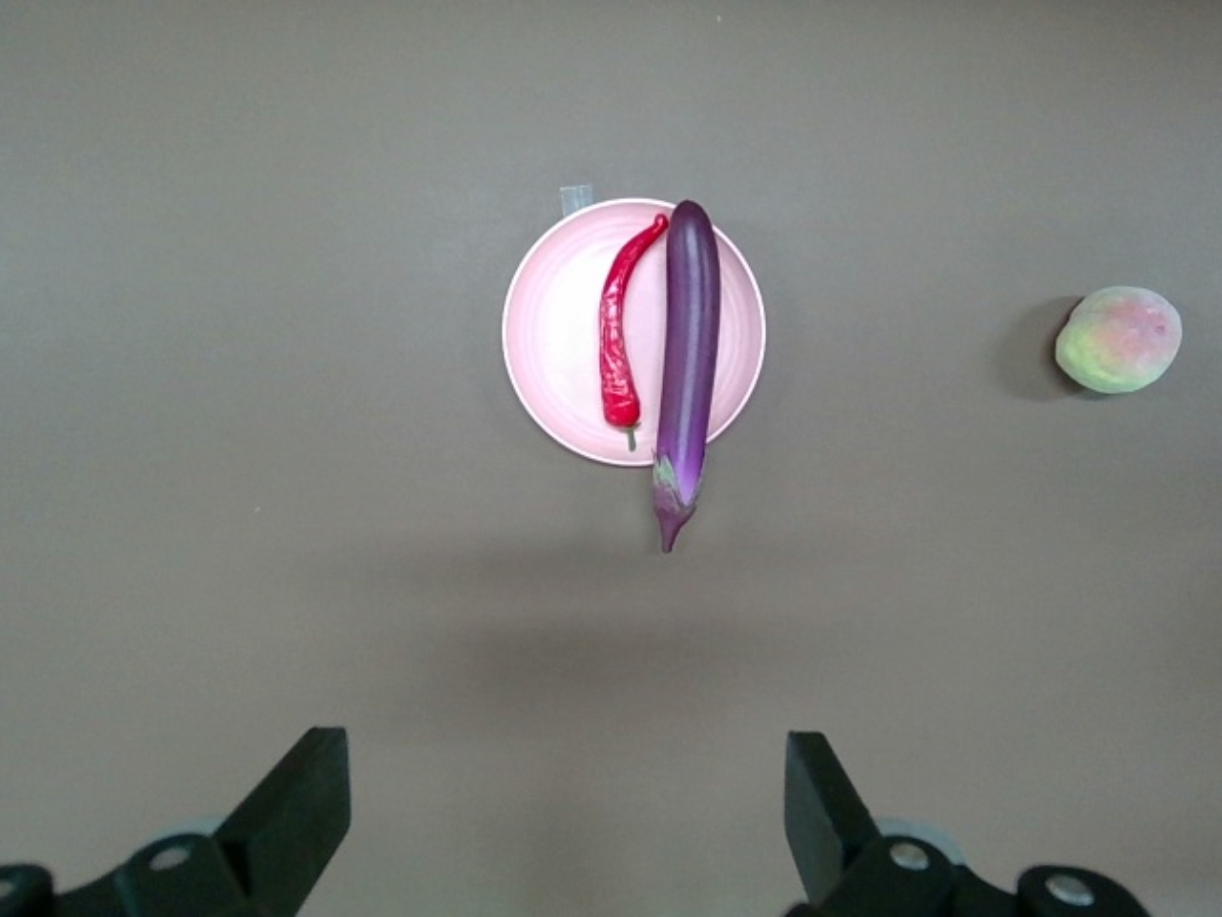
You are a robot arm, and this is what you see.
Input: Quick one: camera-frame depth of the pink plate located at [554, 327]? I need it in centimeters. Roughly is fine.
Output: Roughly 56 cm
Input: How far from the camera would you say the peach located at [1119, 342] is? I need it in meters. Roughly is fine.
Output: Roughly 0.53 m
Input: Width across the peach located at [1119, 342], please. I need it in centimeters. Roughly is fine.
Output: Roughly 8 cm
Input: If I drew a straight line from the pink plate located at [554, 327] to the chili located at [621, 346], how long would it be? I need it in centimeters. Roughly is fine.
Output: Roughly 5 cm
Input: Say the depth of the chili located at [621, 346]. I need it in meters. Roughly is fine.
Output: Roughly 0.55 m
